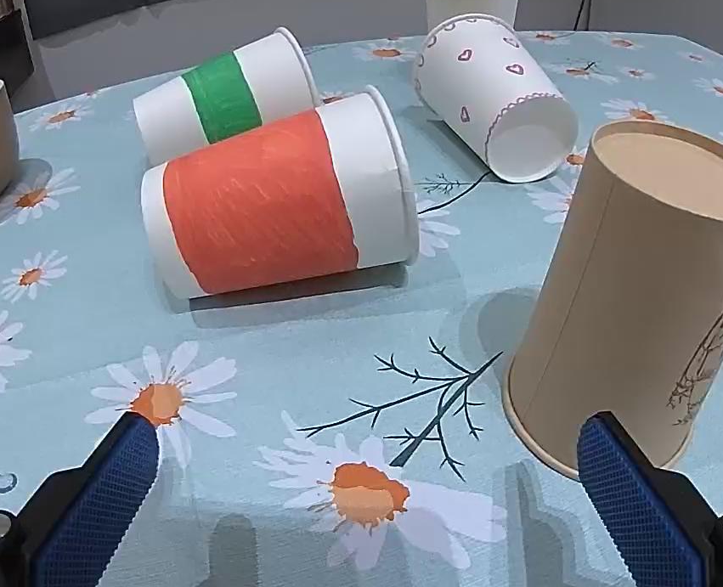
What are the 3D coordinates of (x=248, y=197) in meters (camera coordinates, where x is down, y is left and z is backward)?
(-0.031, 0.037, -0.166)

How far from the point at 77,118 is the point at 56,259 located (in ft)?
0.716

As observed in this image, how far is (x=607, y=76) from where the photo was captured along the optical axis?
0.408 metres

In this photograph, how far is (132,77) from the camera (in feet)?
2.912

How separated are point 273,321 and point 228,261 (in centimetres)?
3.0

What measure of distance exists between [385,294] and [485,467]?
0.267 feet

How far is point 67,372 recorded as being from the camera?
0.173 meters

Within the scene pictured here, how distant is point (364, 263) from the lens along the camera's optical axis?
18.9 cm

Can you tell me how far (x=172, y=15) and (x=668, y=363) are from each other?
100.0 centimetres

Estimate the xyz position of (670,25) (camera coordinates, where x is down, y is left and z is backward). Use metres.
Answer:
(-0.538, -0.632, -0.827)

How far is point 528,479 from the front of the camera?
0.457 feet

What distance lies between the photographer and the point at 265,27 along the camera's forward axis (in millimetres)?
905

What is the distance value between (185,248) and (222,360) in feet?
0.134

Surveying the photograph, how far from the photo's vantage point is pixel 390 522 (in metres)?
0.132

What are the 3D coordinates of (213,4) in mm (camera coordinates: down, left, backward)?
(-539, 279, -847)

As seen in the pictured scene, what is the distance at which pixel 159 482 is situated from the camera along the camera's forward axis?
141 millimetres

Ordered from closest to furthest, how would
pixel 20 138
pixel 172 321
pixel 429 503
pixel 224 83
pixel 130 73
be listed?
pixel 429 503, pixel 172 321, pixel 224 83, pixel 20 138, pixel 130 73

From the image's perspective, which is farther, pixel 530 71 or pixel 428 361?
pixel 530 71

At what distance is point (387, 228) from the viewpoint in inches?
6.83

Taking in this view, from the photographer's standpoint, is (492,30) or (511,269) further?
(492,30)

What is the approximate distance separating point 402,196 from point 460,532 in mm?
103

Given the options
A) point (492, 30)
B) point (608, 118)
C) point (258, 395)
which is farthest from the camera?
point (608, 118)

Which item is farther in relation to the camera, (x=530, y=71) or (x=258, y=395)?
(x=530, y=71)
